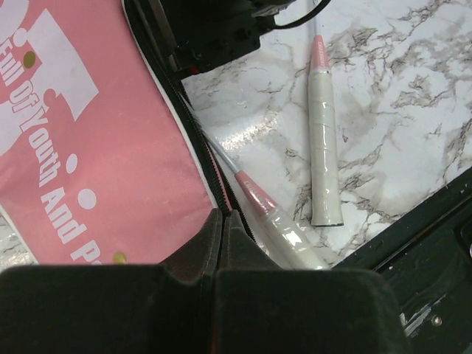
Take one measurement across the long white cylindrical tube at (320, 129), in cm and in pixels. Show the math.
Real size ~ 2.5 cm
Edge pixels: (310, 130), (335, 129)
Apparent size = sqrt((335 - 310)**2 + (130 - 129)**2) = 25 px
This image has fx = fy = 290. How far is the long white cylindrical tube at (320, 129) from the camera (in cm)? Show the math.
Distance = focal length * real size / apparent size = 290 * 2.5 / 25 = 29.0 cm
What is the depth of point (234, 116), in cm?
29.3
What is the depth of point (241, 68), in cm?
30.3
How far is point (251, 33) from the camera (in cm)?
17.5
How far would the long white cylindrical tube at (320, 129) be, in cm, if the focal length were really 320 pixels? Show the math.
Distance = focal length * real size / apparent size = 320 * 2.5 / 25 = 32.0 cm
